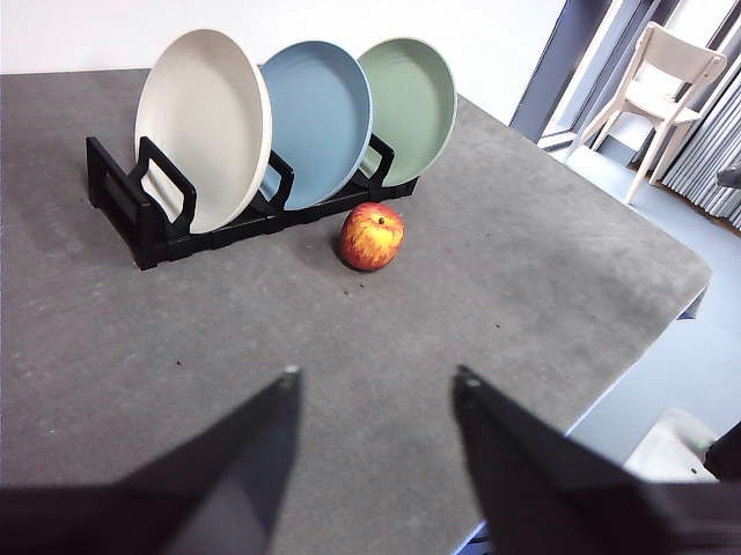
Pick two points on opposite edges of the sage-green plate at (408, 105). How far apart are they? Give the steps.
Real span ≈ 17.6 cm
Edges: (400, 38), (425, 168)
Apparent span = √((425 − 400)² + (168 − 38)²) = 132 px
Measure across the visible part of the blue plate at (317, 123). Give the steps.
Real span ≈ 18.6 cm
Edges: (310, 42), (331, 196)
Apparent span = √((331 − 310)² + (196 − 42)²) = 155 px
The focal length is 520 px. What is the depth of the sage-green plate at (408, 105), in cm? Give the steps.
Depth = focal length × real span ÷ apparent span = 520 × 17.6 ÷ 132 = 69.3 cm
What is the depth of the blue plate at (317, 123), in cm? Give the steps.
Depth = focal length × real span ÷ apparent span = 520 × 18.6 ÷ 155 = 62.4 cm
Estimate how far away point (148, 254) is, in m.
0.508
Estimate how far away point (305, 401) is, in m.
0.456
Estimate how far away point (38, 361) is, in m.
0.413
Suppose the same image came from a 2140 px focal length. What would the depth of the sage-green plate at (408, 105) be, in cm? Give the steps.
Depth = focal length × real span ÷ apparent span = 2140 × 17.6 ÷ 132 = 285.3 cm
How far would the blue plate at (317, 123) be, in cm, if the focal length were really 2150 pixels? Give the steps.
Depth = focal length × real span ÷ apparent span = 2150 × 18.6 ÷ 155 = 258.0 cm
